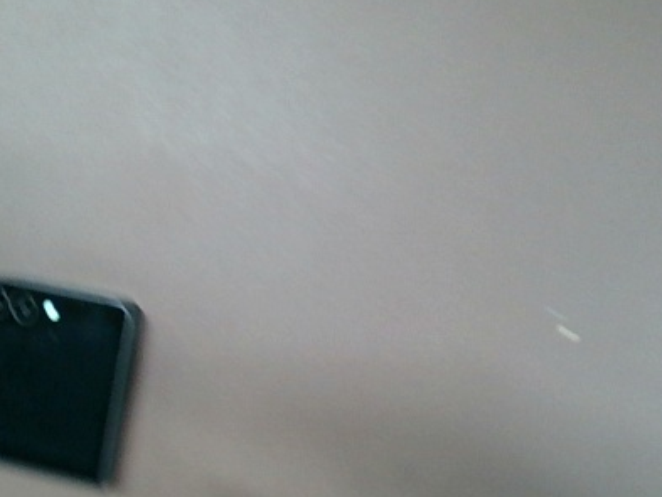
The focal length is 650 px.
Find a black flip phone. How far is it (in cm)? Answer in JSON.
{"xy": [48, 376], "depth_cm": 29.0}
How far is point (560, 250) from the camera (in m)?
0.26
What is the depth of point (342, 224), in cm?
27.3
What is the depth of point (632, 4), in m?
0.25
